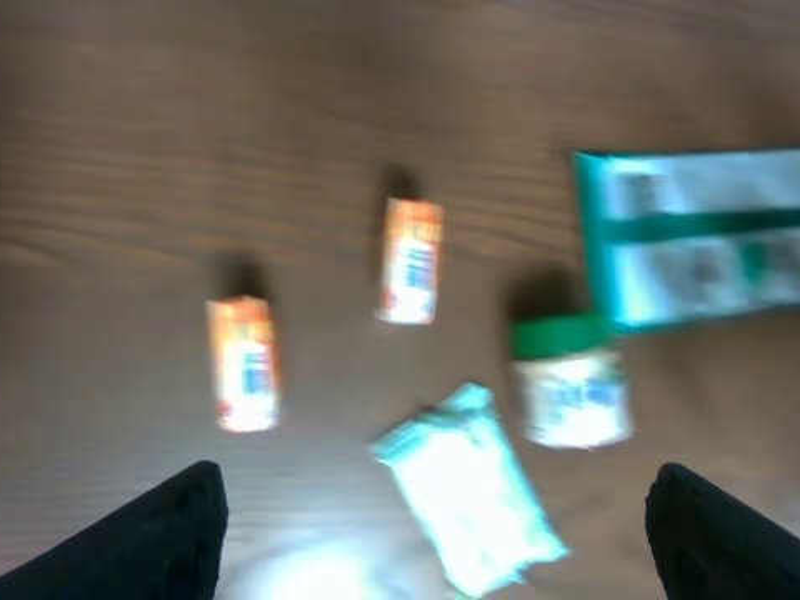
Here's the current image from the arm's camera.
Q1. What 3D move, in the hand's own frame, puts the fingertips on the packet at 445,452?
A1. 1.0 centimetres right, then 18.1 centimetres down, then 21.3 centimetres forward

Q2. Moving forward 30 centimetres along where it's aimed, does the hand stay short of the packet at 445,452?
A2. no

